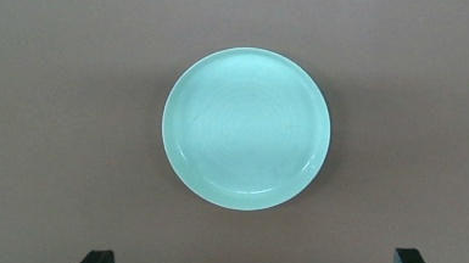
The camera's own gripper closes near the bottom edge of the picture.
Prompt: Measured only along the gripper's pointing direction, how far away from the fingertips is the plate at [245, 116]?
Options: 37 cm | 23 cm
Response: 37 cm

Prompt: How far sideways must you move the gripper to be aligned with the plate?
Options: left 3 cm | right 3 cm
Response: left 3 cm

